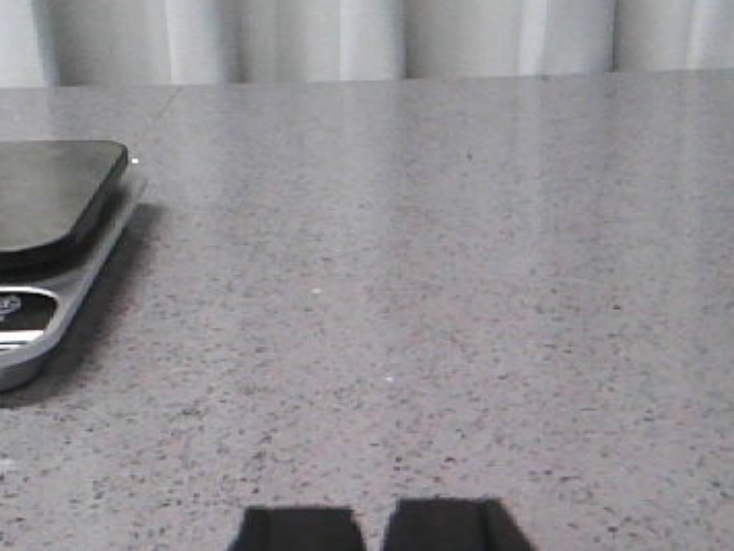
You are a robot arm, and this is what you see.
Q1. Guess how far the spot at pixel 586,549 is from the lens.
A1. About 260 millimetres

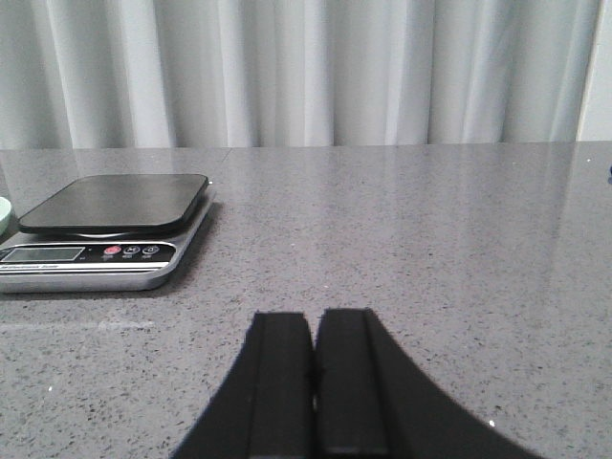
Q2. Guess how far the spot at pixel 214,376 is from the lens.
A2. About 261 millimetres

